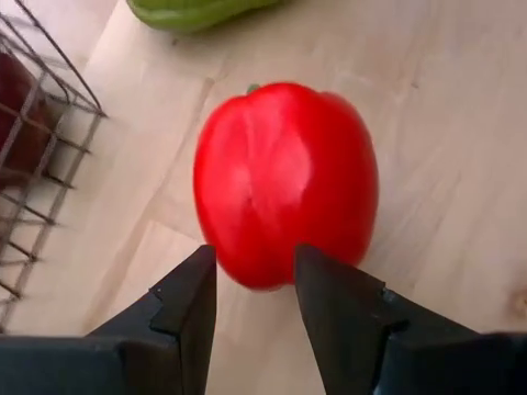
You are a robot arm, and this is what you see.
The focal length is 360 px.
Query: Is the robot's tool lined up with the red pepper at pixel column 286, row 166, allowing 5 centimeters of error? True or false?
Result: True.
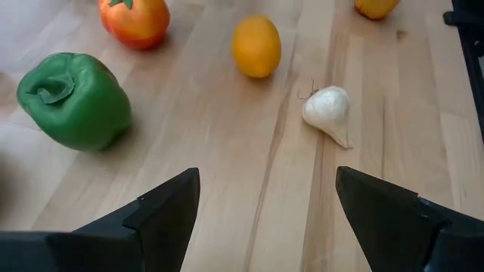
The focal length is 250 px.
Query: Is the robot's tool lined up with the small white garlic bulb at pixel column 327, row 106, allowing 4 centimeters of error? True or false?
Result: False.
